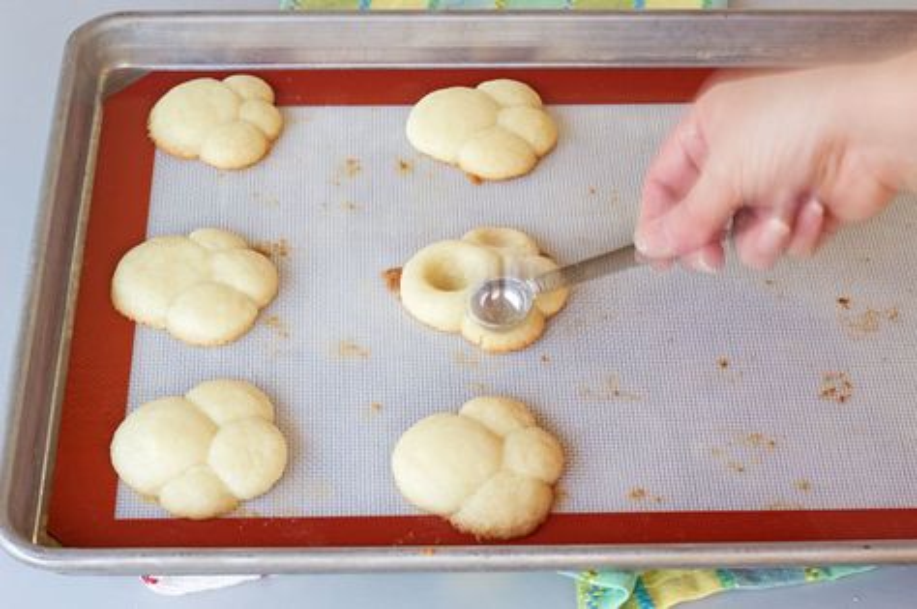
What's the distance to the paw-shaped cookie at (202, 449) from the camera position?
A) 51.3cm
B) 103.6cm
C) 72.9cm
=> C
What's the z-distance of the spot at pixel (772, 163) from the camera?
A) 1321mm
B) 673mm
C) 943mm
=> B
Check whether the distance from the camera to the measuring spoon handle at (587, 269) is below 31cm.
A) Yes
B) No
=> B
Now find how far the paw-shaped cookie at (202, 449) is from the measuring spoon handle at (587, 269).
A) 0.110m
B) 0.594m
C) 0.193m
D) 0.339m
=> C
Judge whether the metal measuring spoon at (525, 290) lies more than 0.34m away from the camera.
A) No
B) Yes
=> B
